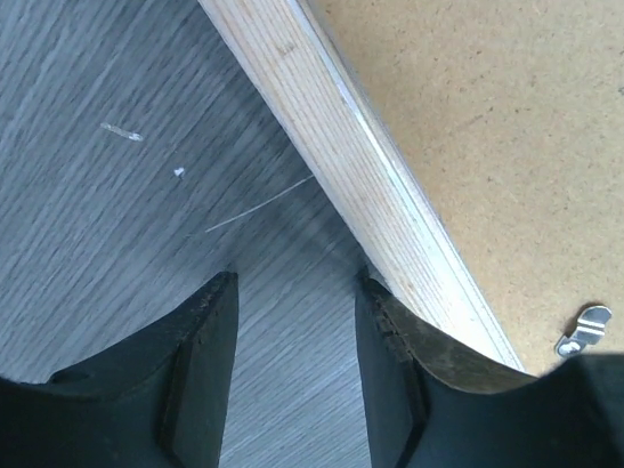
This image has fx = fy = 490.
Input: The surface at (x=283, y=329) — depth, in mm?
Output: Somewhere near 162 millimetres.
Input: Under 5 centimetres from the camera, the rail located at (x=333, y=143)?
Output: No.
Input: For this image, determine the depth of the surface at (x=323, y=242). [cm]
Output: Close to 14.4 centimetres.
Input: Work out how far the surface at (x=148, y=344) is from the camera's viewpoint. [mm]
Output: Around 90 millimetres.
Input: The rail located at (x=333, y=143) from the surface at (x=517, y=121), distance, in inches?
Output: ~1.9 inches
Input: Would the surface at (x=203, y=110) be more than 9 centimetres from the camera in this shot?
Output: Yes.
